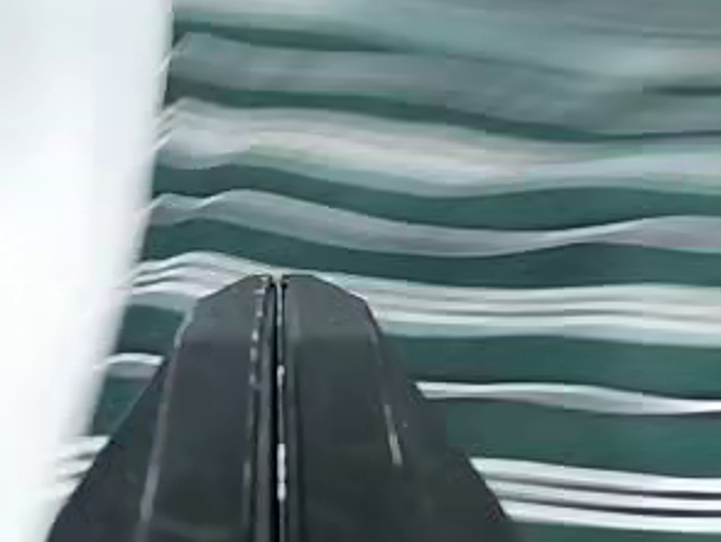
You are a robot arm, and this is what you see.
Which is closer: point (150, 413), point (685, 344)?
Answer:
Point (150, 413) is closest.
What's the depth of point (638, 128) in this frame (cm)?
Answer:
Close to 22.1 cm.
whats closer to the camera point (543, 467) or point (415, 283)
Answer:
Point (543, 467) is nearer.
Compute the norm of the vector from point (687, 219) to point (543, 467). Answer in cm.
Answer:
7.9 cm or so.
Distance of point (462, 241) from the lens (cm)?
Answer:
19.9 cm.
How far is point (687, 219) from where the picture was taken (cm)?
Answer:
That's 20.3 cm.
